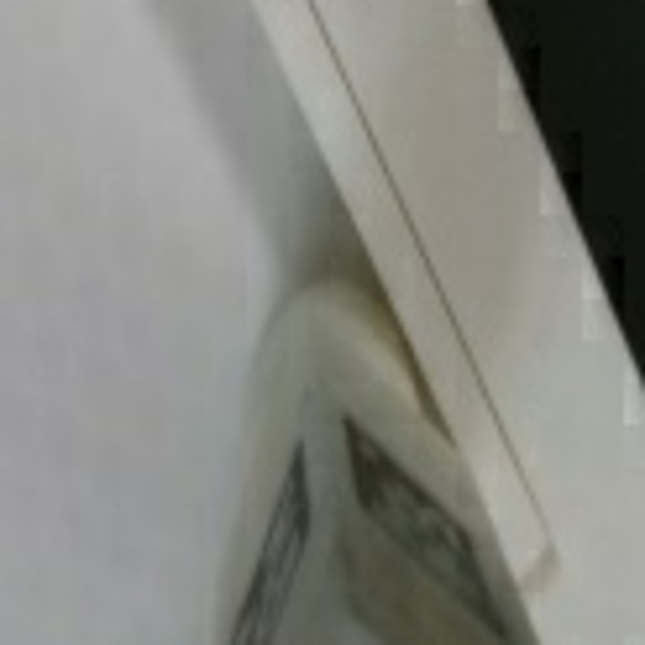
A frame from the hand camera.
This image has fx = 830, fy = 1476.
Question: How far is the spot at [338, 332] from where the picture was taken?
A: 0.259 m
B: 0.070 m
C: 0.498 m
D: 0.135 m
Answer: D

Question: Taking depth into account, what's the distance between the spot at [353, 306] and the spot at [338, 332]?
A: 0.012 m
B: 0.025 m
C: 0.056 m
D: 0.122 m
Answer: A

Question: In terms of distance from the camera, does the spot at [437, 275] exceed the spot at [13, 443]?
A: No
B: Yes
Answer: A

